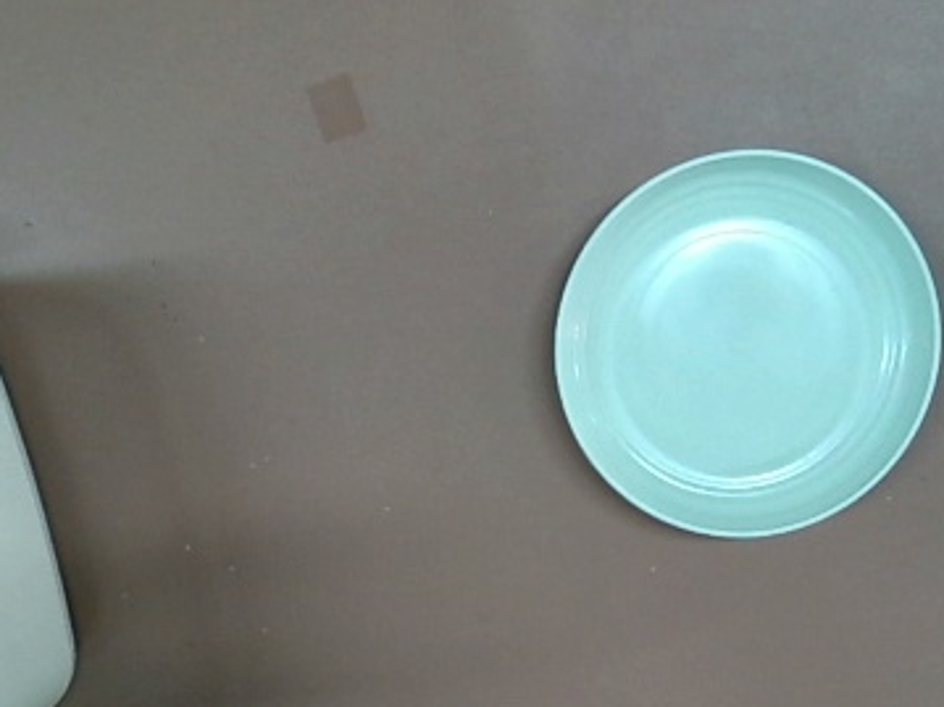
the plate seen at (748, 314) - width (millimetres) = 201
